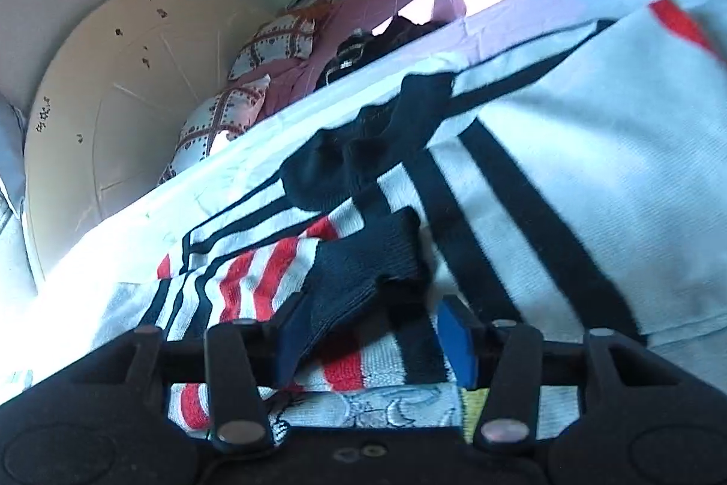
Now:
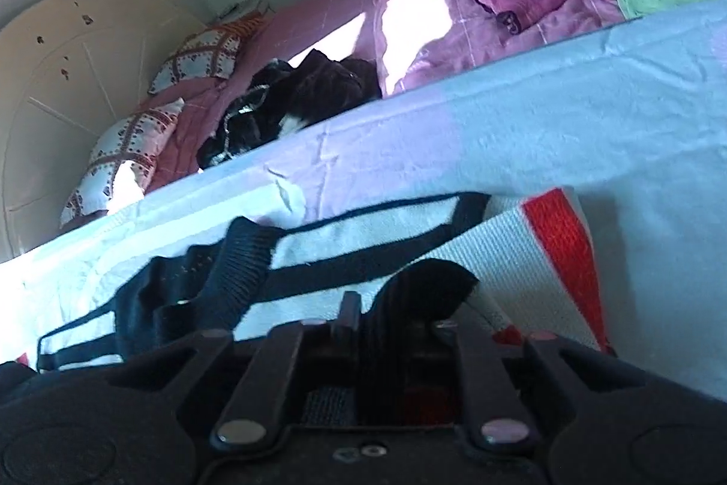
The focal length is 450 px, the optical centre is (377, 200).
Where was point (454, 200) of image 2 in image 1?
[594, 23]
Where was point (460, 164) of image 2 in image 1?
[587, 11]
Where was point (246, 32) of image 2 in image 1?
[319, 15]
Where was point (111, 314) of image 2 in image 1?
[278, 182]
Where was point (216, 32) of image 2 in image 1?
[291, 16]
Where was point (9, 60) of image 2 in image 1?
[90, 51]
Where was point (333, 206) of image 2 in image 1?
[494, 50]
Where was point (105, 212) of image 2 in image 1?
hidden
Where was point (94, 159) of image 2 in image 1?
[186, 135]
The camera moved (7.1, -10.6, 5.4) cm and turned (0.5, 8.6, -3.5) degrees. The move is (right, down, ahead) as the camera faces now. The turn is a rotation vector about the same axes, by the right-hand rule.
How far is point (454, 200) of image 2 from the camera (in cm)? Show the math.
In image 1: (594, 23)
Lens distortion: too large to triangulate
Estimated depth ≈ 21.8 cm
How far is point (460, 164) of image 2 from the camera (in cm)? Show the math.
In image 1: (587, 11)
Lens distortion: too large to triangulate
Estimated depth ≈ 24.6 cm
